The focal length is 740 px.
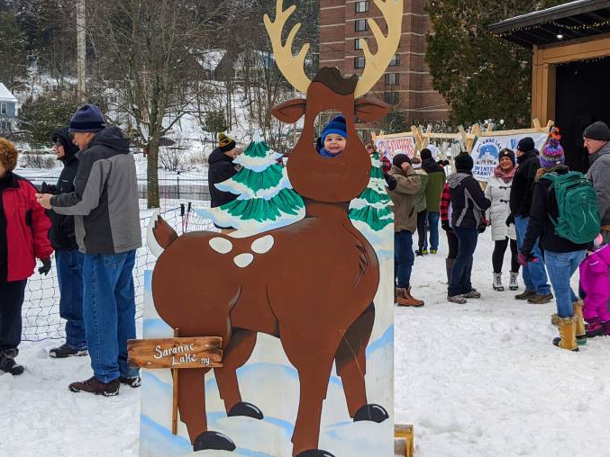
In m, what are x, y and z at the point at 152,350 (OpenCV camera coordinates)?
(-0.75, 0.60, 3.63)

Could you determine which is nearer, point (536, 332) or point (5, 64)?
point (536, 332)

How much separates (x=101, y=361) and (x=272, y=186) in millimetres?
2007

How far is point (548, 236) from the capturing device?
6046 mm

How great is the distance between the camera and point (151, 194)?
19.3m

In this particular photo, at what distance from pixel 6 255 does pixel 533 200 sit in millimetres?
4132

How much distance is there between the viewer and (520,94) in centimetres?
1785

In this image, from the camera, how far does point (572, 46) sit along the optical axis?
15.1 metres

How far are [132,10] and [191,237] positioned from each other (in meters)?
16.0

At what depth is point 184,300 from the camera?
3674mm

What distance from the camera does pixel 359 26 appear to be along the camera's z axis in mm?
59363

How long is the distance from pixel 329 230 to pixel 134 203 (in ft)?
5.74

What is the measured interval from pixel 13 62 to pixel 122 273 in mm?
68268

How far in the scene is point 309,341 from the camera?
360cm

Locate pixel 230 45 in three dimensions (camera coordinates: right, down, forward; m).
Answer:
(-2.11, -5.18, 20.75)

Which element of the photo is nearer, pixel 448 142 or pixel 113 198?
pixel 113 198

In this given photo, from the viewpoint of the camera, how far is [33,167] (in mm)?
33886

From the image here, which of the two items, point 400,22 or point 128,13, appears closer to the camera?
point 400,22

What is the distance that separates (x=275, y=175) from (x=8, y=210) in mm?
2548

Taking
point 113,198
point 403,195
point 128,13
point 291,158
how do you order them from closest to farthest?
point 291,158 < point 113,198 < point 403,195 < point 128,13

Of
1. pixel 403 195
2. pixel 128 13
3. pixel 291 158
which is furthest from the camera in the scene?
pixel 128 13

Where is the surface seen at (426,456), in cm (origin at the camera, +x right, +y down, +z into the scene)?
(64, 120, 388)

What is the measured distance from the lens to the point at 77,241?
15.8 feet
